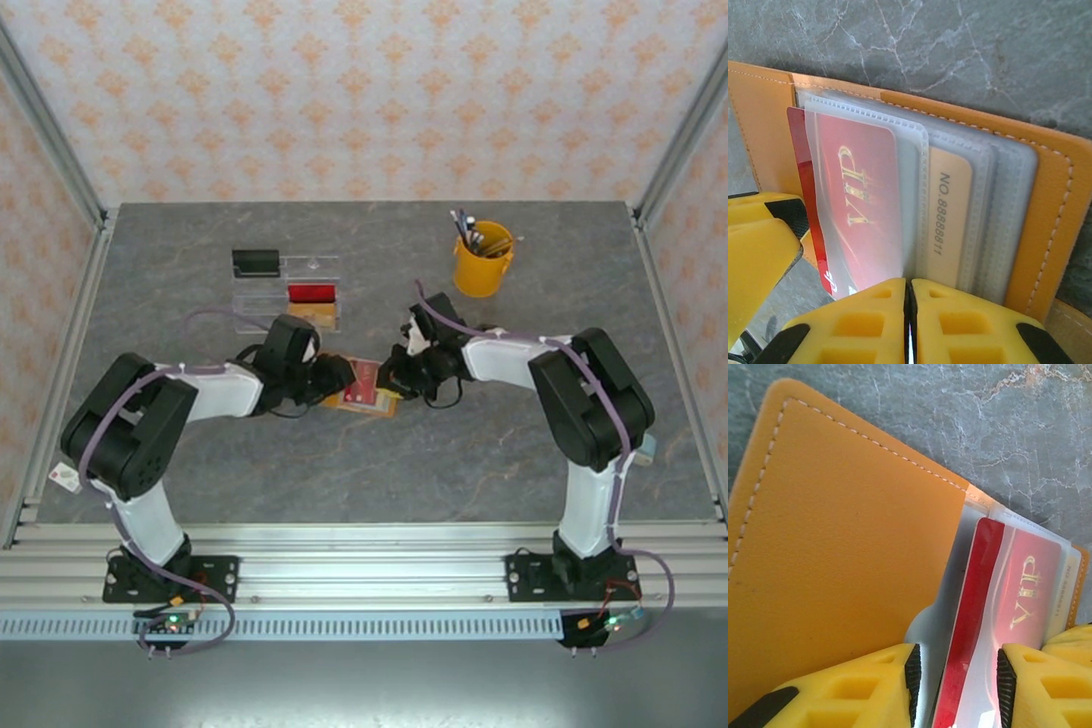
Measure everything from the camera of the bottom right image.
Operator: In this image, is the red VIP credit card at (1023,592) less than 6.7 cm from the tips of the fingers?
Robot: yep
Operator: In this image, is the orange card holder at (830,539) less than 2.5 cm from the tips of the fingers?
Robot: nope
